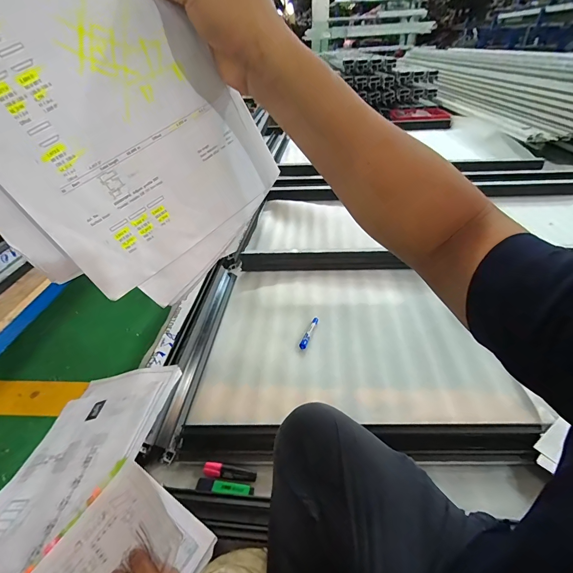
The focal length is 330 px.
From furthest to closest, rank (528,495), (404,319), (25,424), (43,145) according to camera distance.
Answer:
(404,319) > (25,424) > (528,495) > (43,145)

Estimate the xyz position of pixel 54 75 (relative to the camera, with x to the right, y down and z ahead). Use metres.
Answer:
(-0.176, -0.160, 0.252)

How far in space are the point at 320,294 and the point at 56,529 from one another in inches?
33.37

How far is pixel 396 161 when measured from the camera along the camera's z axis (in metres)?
0.301

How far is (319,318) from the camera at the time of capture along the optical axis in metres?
1.052

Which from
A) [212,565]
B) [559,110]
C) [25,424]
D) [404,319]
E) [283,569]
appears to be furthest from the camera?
[559,110]

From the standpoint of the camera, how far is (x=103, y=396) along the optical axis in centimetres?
80.9

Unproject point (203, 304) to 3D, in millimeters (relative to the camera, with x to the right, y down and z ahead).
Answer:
(-270, 58, 1088)

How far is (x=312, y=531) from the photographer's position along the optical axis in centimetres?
45.9

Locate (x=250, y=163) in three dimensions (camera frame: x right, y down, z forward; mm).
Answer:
(-39, -133, 359)

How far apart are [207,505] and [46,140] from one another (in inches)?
25.25

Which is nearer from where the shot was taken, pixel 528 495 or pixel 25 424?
pixel 528 495

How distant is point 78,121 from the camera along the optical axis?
267 millimetres

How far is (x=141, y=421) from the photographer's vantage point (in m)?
0.701

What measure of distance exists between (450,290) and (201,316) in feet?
2.779

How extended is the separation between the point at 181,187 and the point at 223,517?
1.944 ft

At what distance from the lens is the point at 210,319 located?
3.512 feet

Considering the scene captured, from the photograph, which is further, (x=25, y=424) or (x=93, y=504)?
(x=25, y=424)

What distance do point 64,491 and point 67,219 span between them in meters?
0.587

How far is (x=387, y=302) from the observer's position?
105.7 centimetres

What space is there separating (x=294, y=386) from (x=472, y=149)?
93.84 inches

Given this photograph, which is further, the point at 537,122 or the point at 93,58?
the point at 537,122

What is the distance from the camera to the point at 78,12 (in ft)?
0.824
